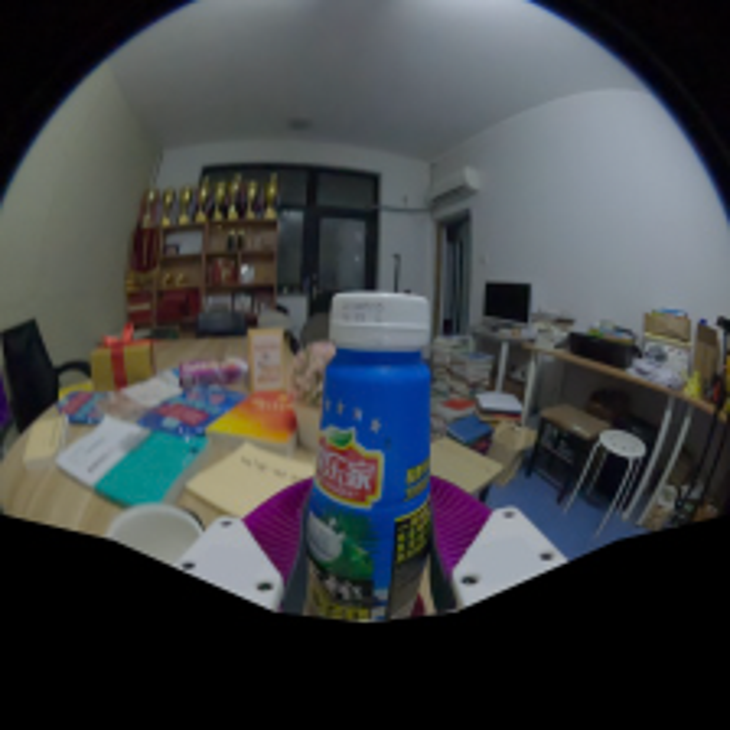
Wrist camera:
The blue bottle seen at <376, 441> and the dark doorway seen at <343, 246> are 354.9 cm apart.
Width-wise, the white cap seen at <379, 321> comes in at 1.8 cm.
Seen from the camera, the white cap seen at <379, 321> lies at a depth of 8.6 cm.
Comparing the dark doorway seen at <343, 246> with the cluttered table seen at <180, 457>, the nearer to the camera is the cluttered table.
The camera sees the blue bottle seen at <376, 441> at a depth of 8.5 cm.
